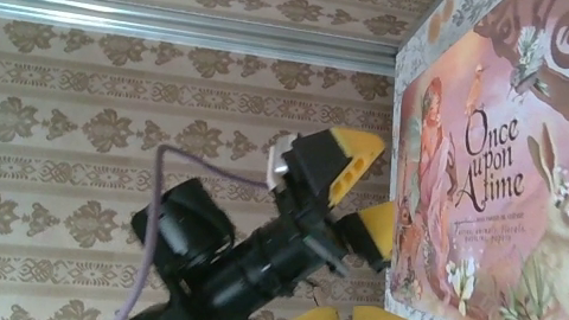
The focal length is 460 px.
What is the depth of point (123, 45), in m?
0.731
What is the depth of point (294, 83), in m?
0.780
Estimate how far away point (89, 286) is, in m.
0.660
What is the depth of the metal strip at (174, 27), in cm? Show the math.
Physical size: about 4.7 cm
Edge pixels: (172, 41), (177, 12)
Size in the image = sqrt((177 - 172)^2 + (41 - 12)^2) = 29 px
Distance = focal length * physical size / size in the image = 460 * 4.7 / 29 = 74.6 cm
